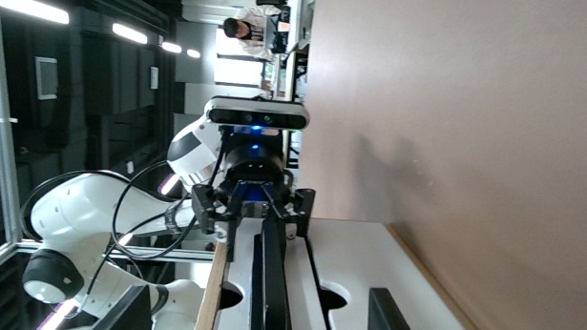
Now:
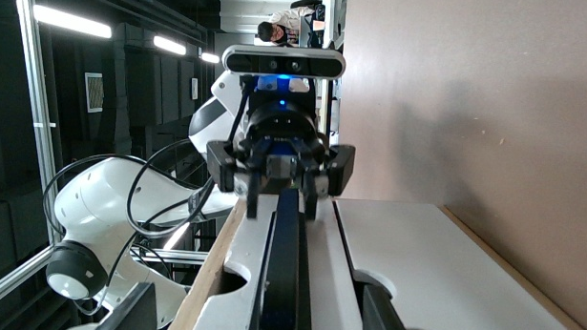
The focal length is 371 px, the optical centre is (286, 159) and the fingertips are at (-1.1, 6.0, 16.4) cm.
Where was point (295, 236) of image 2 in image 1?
[279, 269]
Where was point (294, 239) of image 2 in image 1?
[279, 271]
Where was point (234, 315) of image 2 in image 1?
[238, 323]
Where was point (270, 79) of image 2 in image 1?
[245, 127]
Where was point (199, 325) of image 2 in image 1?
out of view
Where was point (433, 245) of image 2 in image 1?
[379, 260]
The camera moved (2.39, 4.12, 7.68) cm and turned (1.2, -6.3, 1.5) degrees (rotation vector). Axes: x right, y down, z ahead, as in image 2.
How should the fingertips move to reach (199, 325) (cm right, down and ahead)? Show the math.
Same point in image 1: out of view, so can't triangulate
Estimated depth ≈ 16.6 cm
Right of the camera = (x − centre x) × depth ÷ focal length = (199 − 286) × 16.6 ÷ 371 = -3.9 cm
Down from the camera = (y − centre y) × depth ÷ focal length = (325 − 159) × 16.6 ÷ 371 = 7.4 cm
From the fingertips = (right, down, depth) − fingertips = (-3.9, 7.4, 16.6) − (-1.1, 6.0, 16.4) = (-2.8, 1.4, 0.2) cm
Between the fingers? maybe
